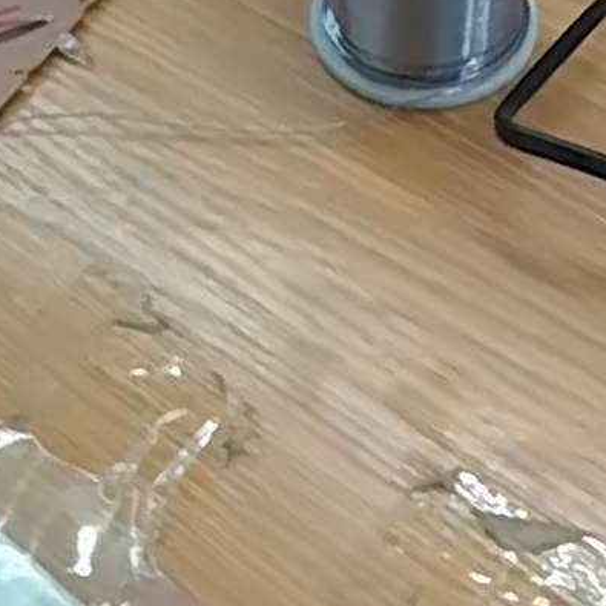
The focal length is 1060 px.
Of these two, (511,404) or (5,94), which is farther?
(5,94)

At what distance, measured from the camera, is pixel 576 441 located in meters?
0.231

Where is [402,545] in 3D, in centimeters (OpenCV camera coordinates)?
(2.1, 5.0, 22.4)

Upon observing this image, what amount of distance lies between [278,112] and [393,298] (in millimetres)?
66

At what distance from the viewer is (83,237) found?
0.878 ft

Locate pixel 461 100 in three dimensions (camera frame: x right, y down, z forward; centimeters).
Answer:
(4.2, -5.4, 27.9)

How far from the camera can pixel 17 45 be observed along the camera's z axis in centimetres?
29.5

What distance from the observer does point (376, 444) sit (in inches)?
9.21

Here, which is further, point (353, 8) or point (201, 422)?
point (353, 8)

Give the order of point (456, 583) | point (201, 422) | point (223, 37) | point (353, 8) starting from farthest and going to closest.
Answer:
point (223, 37)
point (353, 8)
point (201, 422)
point (456, 583)

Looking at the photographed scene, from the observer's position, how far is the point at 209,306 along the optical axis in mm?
255

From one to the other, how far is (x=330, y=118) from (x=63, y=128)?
0.071 metres

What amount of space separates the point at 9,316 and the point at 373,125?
0.103 meters

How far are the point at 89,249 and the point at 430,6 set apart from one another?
105 mm

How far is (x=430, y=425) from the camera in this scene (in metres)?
0.235

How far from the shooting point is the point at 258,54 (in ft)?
0.977

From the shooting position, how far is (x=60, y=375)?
0.812 ft

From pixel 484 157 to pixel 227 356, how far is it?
0.275 ft

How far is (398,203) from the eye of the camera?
26.5 cm

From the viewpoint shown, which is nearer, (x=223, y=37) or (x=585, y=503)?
(x=585, y=503)

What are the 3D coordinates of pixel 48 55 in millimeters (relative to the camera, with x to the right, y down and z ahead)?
(-70, -68, 296)

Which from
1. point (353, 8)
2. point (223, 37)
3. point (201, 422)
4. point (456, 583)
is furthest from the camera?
point (223, 37)

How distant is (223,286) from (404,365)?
4.8 cm
